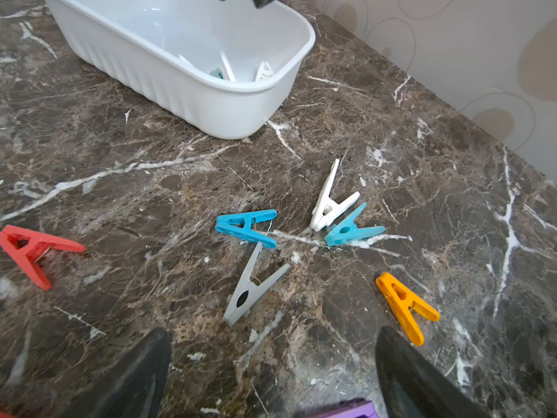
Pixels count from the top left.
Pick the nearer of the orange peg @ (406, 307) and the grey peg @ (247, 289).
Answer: the grey peg
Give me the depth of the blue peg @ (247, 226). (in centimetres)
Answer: around 18.0cm
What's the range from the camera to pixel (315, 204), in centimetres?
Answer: around 21.2cm
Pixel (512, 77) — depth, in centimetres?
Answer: around 36.9cm
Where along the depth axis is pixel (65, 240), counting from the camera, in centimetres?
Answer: around 14.3cm
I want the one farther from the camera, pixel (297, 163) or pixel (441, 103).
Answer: pixel (441, 103)
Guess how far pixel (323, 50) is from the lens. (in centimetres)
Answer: around 36.6cm
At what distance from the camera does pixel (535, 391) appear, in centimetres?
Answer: around 18.3cm
